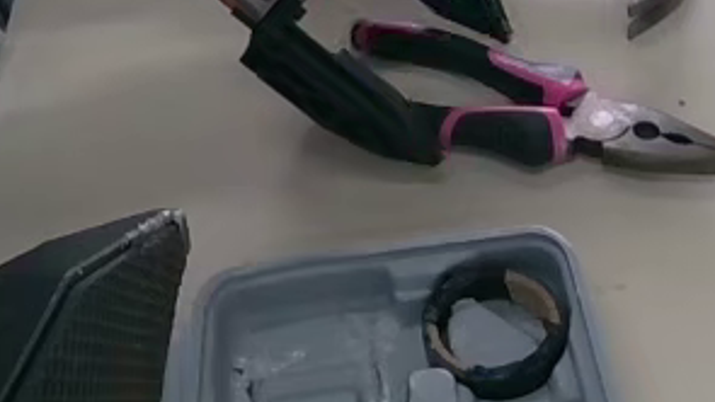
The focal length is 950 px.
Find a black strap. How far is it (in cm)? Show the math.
Position in the image: (485, 277)
Edges: (433, 291), (556, 365)
Size in pixels = √((556 − 433)² + (365 − 291)²) = 144 px
Physical size ≈ 4.4 cm
Distance = focal length × physical size ÷ size in pixels = 950 × 4.4 ÷ 144 = 29.0 cm
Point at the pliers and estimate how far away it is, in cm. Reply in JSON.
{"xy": [561, 119], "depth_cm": 34.6}
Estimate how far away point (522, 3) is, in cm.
41.4
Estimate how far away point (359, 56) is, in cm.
40.2
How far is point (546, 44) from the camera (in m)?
0.396
